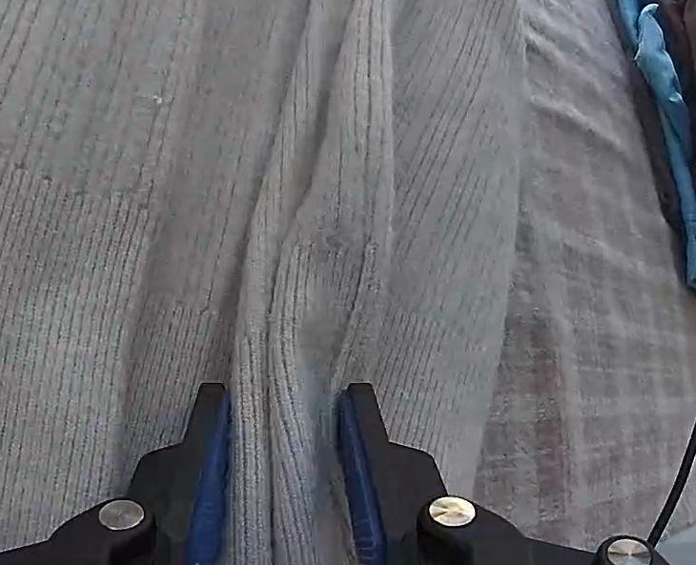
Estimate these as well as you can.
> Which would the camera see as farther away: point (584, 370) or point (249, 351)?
point (584, 370)
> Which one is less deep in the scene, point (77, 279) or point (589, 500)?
point (77, 279)
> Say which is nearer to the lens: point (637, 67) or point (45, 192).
point (45, 192)
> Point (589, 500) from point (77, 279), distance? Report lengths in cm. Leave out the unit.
22.2
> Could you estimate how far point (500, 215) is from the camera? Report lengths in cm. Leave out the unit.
18.5
